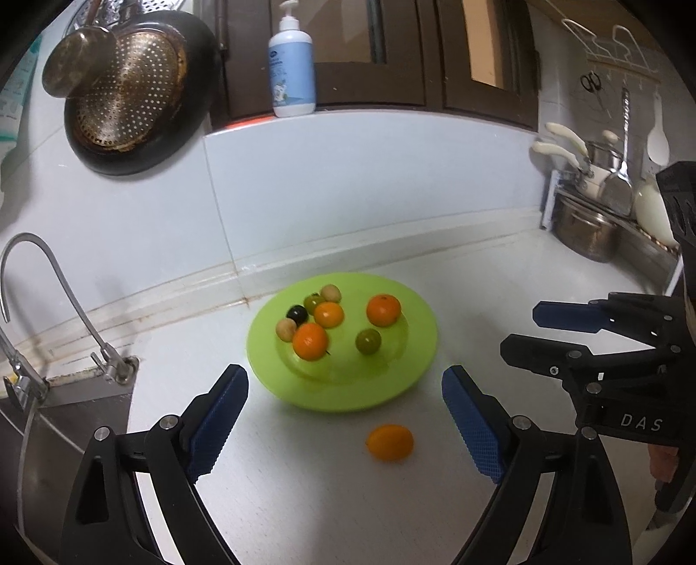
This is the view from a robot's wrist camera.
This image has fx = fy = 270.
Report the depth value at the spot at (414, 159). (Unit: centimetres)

around 36.5 cm

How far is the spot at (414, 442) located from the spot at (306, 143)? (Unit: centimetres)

around 35.7 cm

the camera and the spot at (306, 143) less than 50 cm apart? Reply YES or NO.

YES

